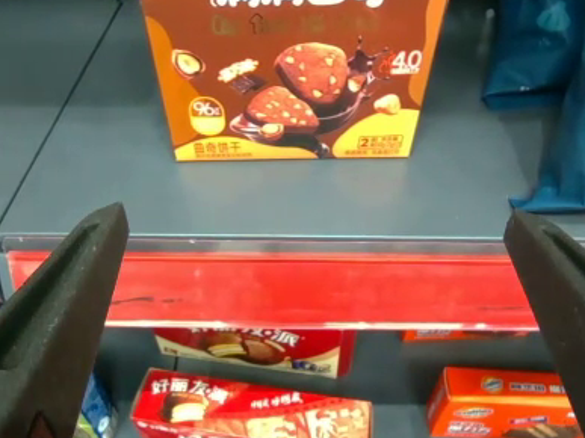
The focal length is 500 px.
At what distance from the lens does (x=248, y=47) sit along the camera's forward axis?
0.224 metres

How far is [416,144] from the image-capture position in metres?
0.287

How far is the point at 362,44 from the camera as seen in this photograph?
224 millimetres

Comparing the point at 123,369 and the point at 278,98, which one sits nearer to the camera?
the point at 278,98

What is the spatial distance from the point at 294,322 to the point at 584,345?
170mm

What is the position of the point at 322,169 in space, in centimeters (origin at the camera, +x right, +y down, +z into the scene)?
(1.6, -2.6, 26.9)

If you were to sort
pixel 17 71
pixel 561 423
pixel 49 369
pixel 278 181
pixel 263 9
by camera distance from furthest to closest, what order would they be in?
1. pixel 561 423
2. pixel 17 71
3. pixel 278 181
4. pixel 263 9
5. pixel 49 369

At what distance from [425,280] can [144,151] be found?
0.172 meters

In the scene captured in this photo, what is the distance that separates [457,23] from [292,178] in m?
0.229

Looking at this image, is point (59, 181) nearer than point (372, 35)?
No

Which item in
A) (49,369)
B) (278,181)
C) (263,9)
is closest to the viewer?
(49,369)

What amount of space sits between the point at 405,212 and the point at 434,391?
0.397m

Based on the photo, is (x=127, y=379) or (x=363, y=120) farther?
(x=127, y=379)

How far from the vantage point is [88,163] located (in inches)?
11.08

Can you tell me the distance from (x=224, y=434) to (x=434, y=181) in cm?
34.3

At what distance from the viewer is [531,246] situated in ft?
0.362

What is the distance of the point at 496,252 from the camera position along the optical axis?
23.6 cm

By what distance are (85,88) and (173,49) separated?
0.474 feet

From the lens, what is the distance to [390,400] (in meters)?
0.599

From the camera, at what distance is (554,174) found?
0.248 metres

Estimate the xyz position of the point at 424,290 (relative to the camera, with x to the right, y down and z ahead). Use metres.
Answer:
(0.064, 0.035, 0.240)

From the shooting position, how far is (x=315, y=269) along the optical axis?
23.7 cm

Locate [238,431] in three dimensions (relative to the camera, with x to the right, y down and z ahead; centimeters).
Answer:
(-5.3, 20.8, 47.4)
